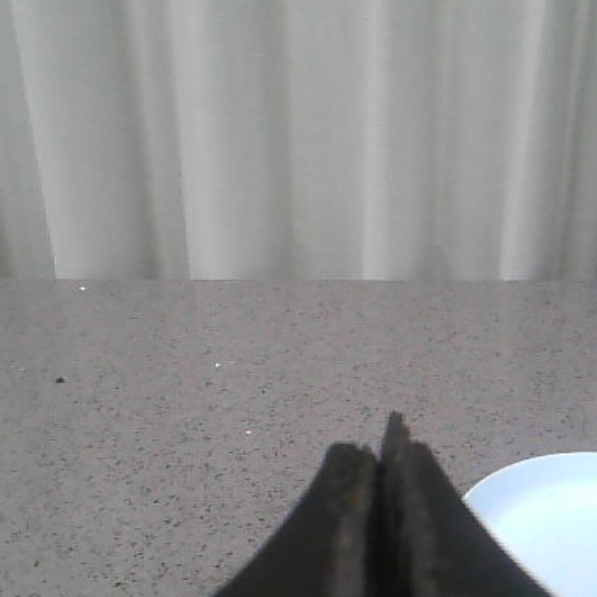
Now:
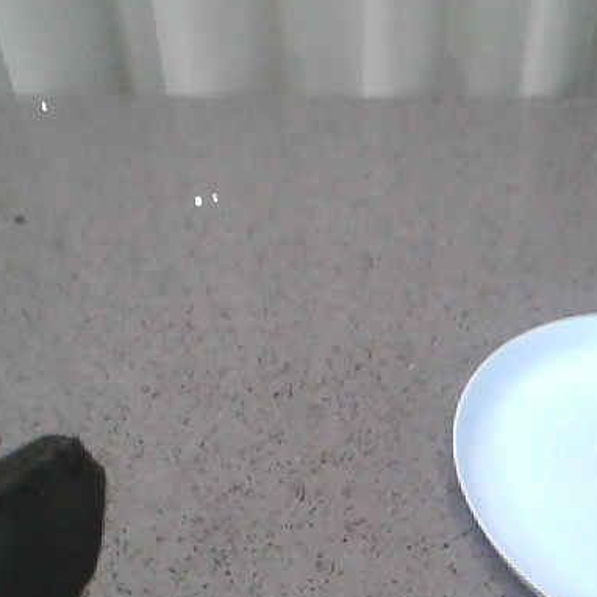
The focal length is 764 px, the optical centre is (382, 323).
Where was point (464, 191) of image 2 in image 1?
[452, 356]
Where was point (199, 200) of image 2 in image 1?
[218, 364]
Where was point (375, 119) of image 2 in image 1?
[373, 298]
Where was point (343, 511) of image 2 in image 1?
out of view
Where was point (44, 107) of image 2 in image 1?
[83, 289]
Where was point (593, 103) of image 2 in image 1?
[563, 287]
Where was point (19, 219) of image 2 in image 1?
[59, 380]
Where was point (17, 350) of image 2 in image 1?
[55, 488]
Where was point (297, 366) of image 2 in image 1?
hidden
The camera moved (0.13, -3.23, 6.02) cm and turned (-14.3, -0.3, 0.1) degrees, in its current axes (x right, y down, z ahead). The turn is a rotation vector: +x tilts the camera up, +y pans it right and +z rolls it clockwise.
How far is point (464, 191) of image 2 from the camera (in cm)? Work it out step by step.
Match in image 1: (452, 356)
Lens distortion: small
Without the rotation = (452, 356) rotated by (14.3, 0.3, -0.1) degrees = (457, 163)
Parallax in y = 163 - 191 = -28 px
Pixels from centre = 163 - 323 = -160 px
Depth = (focal length * move down - pixels from centre * move ahead) / parallax = (764 * (-3.23) - (-160) * 6.02) / (-28) = (-2467.72 - (-963.2)) / (-28) = -1504.52 / (-28) = 53.7 cm
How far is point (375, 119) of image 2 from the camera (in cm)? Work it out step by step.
Match in image 1: (373, 298)
Lens distortion: small
Without the rotation = (373, 298) rotated by (14.3, 0.3, -0.1) degrees = (377, 101)
Parallax in y = 101 - 119 = -18 px
Pixels from centre = 101 - 323 = -222 px
Depth = (focal length * move down - pixels from centre * move ahead) / parallax = (764 * (-3.23) - (-222) * 6.02) / (-18) = (-2467.72 - (-1336.44)) / (-18) = -1131.28 / (-18) = 62.8 cm
